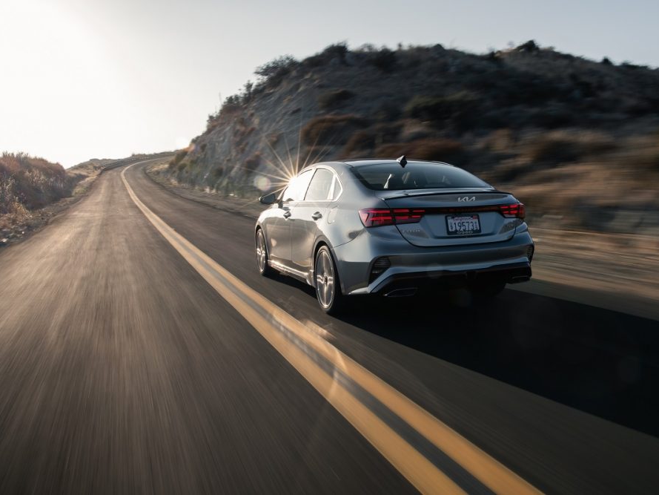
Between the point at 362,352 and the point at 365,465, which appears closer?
the point at 365,465

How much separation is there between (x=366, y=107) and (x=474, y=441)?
2866cm

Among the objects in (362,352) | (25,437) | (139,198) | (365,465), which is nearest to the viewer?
(365,465)

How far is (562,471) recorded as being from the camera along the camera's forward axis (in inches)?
106

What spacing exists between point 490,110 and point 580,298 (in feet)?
62.0

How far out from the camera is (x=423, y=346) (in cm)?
475

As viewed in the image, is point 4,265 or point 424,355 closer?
point 424,355

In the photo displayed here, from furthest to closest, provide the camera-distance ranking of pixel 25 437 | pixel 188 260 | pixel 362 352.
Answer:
pixel 188 260, pixel 362 352, pixel 25 437

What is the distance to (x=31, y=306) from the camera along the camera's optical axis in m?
6.91

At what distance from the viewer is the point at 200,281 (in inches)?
319

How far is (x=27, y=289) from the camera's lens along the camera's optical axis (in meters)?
8.03

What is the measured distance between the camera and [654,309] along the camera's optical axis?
5663 mm

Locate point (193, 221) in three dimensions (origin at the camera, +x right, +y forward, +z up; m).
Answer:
(-4.02, 17.73, 0.77)

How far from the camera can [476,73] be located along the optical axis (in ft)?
110

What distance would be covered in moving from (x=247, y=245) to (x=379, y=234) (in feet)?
23.0

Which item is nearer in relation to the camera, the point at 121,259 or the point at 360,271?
the point at 360,271

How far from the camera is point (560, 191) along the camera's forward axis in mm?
11743

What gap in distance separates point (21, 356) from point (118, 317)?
4.50 ft

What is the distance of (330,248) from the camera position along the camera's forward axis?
580 cm

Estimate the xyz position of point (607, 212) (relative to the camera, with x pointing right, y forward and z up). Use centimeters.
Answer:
(475, 1022, 59)

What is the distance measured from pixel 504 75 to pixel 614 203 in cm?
2368

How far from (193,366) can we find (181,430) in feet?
3.95

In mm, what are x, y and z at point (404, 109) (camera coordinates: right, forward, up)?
(3405, 27274, 6269)
